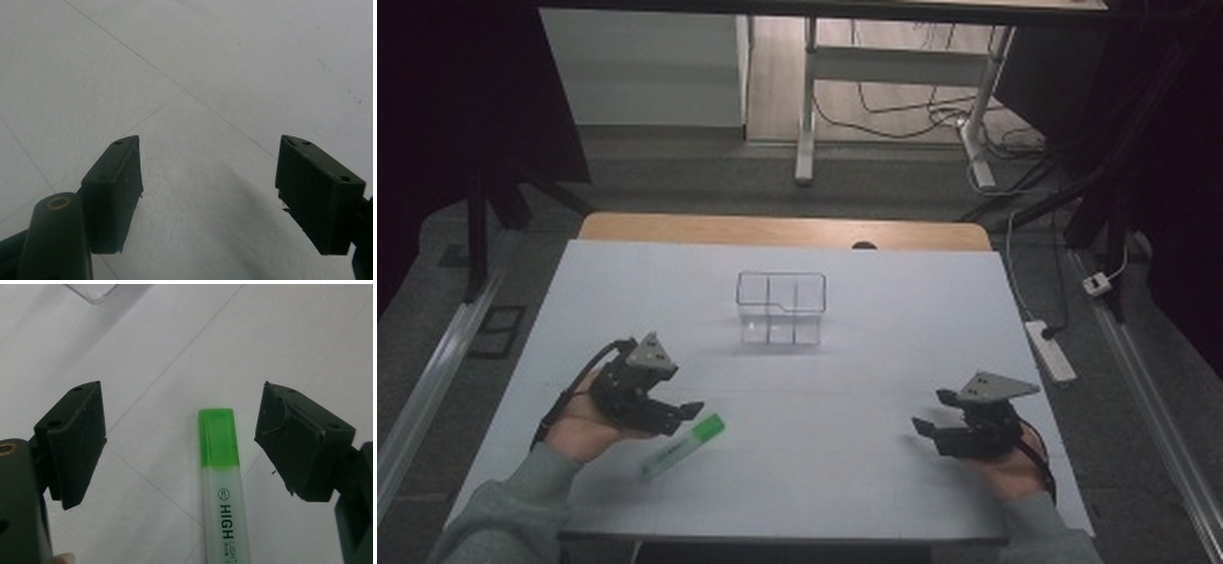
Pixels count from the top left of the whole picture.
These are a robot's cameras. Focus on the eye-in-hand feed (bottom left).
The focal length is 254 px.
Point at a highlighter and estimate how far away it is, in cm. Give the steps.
Pixel: (220, 481)
Endpoints: (202, 487), (242, 485)
Apparent size = √((242 − 202)² + (487 − 485)²) = 40 px
Physical size ≈ 2.4 cm
Depth = focal length × physical size / apparent size = 254 × 2.4 / 40 = 15.2 cm
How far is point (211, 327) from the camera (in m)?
0.207
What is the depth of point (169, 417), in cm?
18.5
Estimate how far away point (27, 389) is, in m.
0.193
